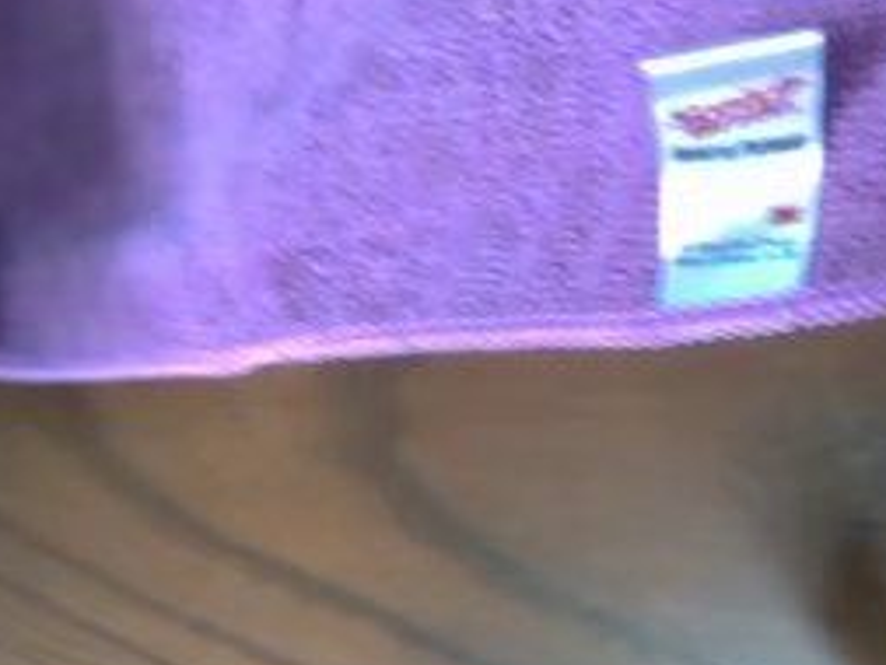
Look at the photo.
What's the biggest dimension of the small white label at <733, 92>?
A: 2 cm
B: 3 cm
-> B
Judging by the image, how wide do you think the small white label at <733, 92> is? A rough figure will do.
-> 2 cm
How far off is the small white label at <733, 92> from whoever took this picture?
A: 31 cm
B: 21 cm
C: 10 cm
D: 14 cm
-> D
